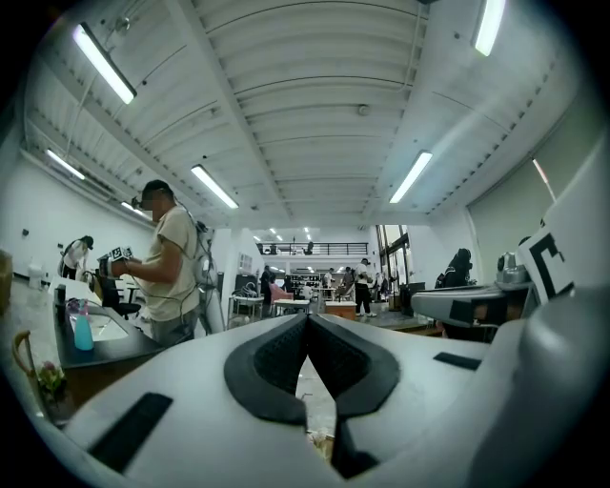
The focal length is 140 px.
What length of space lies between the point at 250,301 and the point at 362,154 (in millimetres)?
3233

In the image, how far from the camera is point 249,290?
9.389ft

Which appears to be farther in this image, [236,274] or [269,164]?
[236,274]

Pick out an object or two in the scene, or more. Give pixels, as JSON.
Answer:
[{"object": "person", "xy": [170, 268]}]

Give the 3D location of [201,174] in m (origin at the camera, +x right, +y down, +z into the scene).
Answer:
(-1.468, -0.975, 1.675)

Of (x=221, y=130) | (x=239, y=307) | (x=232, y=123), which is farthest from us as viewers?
(x=239, y=307)

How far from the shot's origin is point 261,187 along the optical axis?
2.471 m

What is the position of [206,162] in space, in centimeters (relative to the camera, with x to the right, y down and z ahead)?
(-152.2, -125.2, 179.6)

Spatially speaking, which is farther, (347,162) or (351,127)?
(347,162)

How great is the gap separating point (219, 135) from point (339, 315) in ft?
11.208

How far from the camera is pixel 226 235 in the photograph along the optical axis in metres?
3.731

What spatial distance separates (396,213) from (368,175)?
167.5 cm

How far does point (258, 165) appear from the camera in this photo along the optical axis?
1.756 meters

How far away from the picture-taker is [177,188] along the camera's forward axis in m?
2.072

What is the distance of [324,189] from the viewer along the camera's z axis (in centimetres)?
251.3

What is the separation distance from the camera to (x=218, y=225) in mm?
3611

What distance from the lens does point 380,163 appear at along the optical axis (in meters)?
1.806

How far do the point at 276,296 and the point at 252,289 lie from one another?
629 millimetres
